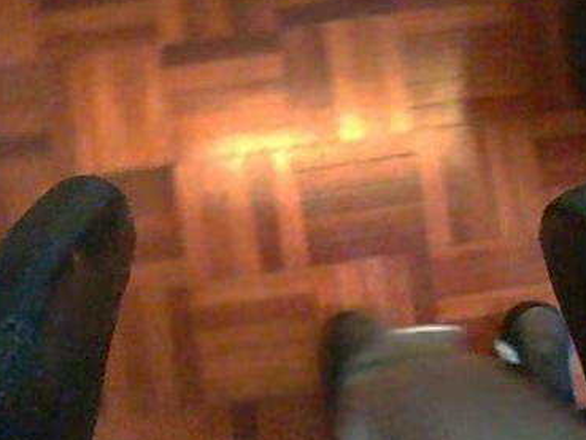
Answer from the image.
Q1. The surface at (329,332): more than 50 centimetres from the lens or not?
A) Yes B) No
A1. A) Yes

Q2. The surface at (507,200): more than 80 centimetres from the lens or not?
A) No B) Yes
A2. A) No

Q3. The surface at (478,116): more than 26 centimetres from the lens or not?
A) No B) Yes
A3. B) Yes

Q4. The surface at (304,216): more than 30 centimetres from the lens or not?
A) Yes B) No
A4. A) Yes

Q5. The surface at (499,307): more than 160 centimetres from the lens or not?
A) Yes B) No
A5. B) No

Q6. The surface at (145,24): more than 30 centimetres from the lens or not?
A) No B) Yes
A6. B) Yes

